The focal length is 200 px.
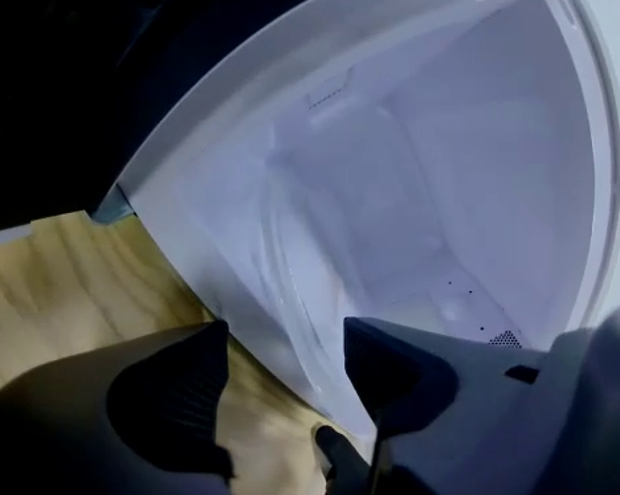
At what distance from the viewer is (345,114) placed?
253 millimetres

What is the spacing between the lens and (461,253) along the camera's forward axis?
0.956ft

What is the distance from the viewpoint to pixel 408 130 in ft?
0.841

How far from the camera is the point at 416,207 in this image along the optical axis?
0.324 meters

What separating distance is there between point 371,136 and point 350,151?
1.59 inches

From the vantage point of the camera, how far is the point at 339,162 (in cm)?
29.9

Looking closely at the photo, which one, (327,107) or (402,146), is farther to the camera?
(402,146)

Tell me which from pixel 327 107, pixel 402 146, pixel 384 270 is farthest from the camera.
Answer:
pixel 384 270

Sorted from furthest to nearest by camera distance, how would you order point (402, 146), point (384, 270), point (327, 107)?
point (384, 270)
point (402, 146)
point (327, 107)

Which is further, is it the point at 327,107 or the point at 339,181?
the point at 339,181

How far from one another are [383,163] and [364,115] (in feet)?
0.262

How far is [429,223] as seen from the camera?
0.332 metres

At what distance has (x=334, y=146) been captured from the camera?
0.286 meters

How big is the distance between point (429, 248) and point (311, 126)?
29.3cm

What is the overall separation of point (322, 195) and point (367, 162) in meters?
0.090

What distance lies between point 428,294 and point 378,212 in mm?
156

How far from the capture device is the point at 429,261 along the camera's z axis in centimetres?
34.1

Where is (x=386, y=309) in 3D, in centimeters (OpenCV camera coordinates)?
(12.5, 10.1, 31.9)

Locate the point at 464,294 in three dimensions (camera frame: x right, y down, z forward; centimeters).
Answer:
(22.1, 7.0, 25.4)

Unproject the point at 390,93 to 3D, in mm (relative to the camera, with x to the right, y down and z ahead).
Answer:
(120, -215, 230)

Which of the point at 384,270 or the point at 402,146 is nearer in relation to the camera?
the point at 402,146

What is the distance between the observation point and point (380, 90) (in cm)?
22.2

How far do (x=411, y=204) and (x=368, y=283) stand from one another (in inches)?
6.48
